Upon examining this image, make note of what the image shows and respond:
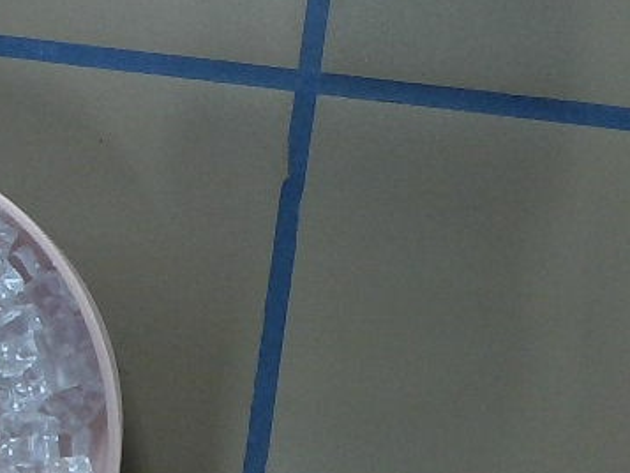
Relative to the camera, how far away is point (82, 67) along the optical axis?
0.365 meters

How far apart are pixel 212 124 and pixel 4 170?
9.9cm

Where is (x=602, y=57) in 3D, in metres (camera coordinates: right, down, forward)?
(0.125, -0.079, 0.366)

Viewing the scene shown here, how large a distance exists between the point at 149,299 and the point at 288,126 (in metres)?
0.100

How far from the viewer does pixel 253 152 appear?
1.196 ft

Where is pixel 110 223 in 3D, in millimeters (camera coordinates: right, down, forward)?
(-93, -6, 364)

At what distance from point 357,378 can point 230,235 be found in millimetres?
84

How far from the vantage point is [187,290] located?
363mm

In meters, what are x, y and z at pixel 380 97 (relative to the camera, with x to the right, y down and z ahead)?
(0.029, -0.062, 0.366)

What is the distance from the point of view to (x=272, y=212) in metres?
0.364

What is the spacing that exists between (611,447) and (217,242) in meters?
0.189

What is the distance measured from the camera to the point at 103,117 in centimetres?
36.4

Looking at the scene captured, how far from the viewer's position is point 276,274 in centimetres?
36.4

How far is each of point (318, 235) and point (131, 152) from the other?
0.304 feet

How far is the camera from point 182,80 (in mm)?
365

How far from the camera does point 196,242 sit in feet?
1.194

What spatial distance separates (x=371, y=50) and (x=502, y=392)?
0.524 feet

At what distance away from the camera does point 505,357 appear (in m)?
0.364
